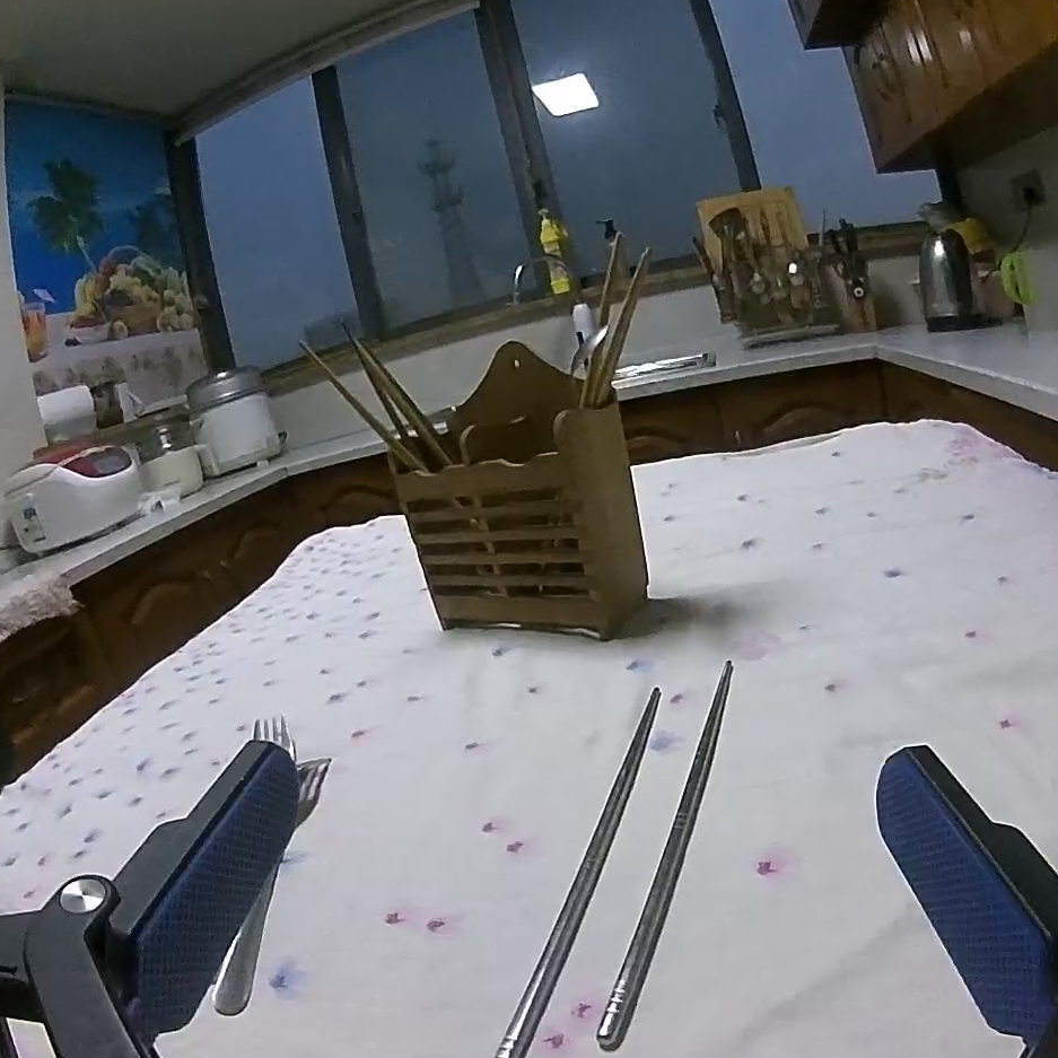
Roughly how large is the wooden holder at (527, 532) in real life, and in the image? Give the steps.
True span ≈ 18.9 cm
Edge pixels: (491, 361), (540, 627)
Span in pixels = √((540 − 491)² + (627 − 361)²) = 270 px
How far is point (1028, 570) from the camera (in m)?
0.355
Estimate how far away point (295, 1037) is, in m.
0.172
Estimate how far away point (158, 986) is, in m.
0.056
